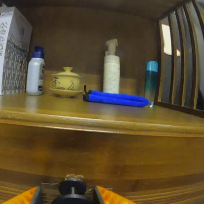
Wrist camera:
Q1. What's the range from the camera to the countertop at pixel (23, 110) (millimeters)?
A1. Approx. 149mm.

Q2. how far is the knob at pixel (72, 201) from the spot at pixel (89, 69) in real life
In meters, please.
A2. Approx. 0.444m.

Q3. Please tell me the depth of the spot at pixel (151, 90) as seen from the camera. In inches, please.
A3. Approx. 17.3in.

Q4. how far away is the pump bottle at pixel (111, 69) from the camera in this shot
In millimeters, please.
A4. Approx. 422mm.

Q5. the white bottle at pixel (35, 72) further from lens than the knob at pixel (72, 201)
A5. Yep.

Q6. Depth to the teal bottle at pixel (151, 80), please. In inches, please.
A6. Approx. 17.1in.

